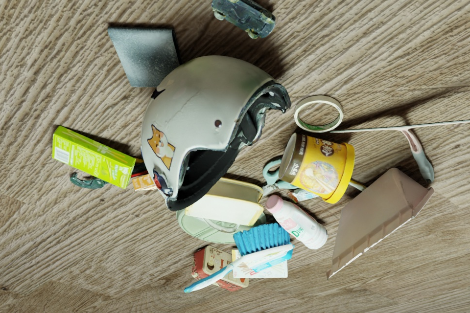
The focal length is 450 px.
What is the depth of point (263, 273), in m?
1.266
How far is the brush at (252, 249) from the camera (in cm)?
105.2
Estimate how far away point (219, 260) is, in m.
1.283
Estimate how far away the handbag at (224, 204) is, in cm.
101.8
